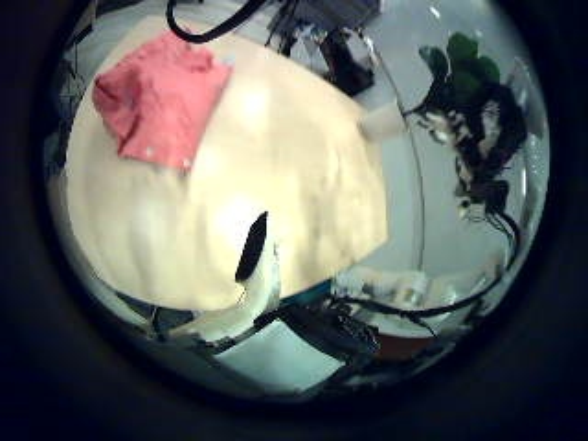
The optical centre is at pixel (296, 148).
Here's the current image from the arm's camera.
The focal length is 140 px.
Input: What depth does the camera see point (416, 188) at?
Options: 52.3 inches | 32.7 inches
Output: 32.7 inches
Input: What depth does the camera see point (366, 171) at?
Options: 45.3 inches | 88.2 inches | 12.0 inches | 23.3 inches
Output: 23.3 inches
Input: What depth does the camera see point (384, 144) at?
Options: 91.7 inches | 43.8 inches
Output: 43.8 inches
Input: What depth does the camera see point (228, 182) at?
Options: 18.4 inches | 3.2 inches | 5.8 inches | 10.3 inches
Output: 10.3 inches
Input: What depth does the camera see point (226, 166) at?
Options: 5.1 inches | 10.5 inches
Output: 10.5 inches
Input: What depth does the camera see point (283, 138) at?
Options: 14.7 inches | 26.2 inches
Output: 14.7 inches
